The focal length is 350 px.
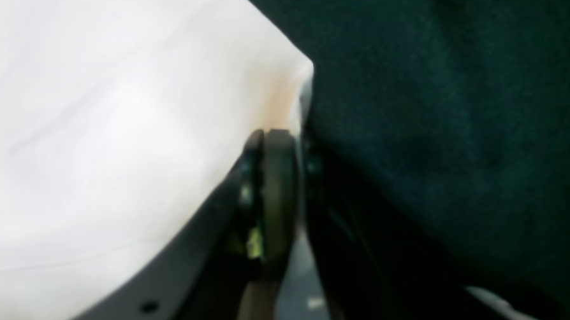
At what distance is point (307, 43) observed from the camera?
12.6cm

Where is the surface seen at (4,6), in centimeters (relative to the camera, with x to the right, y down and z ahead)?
(-10.4, -5.7, 13.5)

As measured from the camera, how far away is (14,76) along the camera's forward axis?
137 millimetres

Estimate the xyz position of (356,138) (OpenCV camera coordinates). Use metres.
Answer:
(0.026, -0.008, 0.128)

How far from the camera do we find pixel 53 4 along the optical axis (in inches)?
5.29

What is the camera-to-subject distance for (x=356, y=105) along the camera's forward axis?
0.128 metres

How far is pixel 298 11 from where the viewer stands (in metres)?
0.127

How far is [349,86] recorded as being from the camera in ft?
0.419

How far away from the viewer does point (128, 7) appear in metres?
0.134

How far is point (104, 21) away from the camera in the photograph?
0.443 feet

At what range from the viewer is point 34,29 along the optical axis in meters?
0.136
